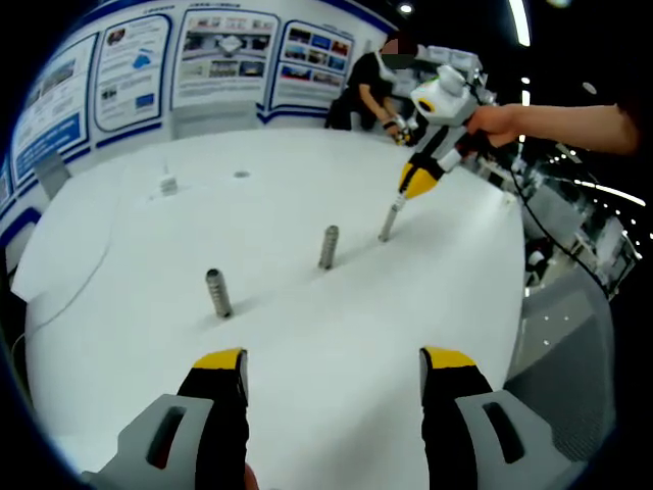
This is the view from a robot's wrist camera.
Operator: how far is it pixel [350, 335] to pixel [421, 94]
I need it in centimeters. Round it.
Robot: 31 cm
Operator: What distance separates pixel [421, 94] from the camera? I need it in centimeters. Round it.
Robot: 21 cm
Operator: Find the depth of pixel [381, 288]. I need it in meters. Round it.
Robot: 0.26 m
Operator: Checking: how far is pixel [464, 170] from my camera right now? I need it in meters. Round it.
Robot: 1.25 m
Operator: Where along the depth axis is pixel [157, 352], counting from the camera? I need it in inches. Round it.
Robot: 5 in
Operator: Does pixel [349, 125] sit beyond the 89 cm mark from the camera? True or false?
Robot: true
